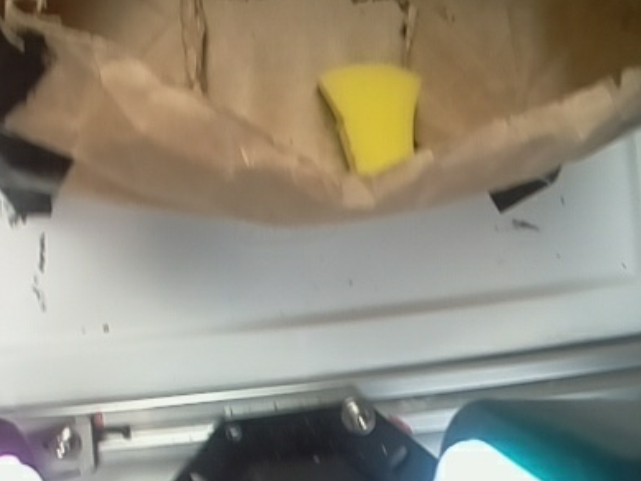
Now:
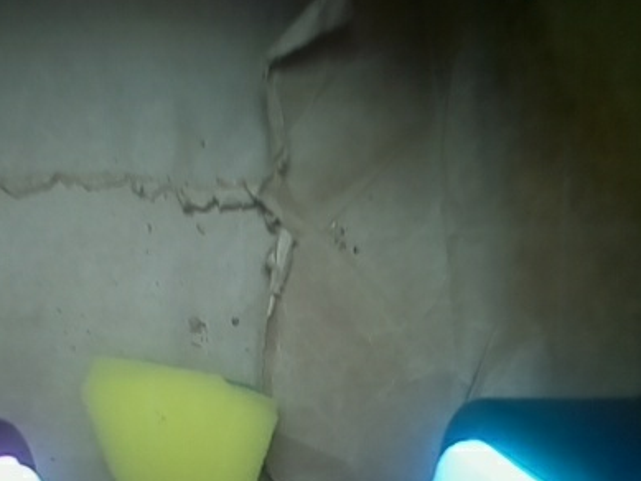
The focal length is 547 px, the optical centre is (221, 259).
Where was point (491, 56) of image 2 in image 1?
out of view
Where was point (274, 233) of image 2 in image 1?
[405, 9]
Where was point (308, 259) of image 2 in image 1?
[426, 23]
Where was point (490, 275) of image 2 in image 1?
[534, 24]
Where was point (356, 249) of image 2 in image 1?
[453, 18]
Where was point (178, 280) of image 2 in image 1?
[352, 39]
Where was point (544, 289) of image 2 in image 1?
[564, 23]
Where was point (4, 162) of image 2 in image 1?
out of view
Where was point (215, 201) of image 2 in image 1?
out of view
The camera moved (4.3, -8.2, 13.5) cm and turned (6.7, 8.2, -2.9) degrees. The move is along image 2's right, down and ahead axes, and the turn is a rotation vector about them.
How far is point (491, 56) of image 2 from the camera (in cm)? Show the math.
Match in image 1: out of view, so can't triangulate
Depth ≈ 14.7 cm
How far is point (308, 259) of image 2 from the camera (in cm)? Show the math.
Match in image 1: (426, 23)
Lens distortion: small
With the camera's turn undone = (426, 23) rotated by (-6.7, -8.2, 2.9) degrees = (343, 111)
Disparity in y = 111 - 259 = -148 px
Pixels from centre = 111 - 259 = -148 px
Depth = (focal length × move down - pixels from centre × move ahead) / disparity = (547 × (-8.2) - (-148) × 13.5) / (-148) = (-4485.4 - (-1998)) / (-148) = -2487.4 / (-148) = 16.8 cm
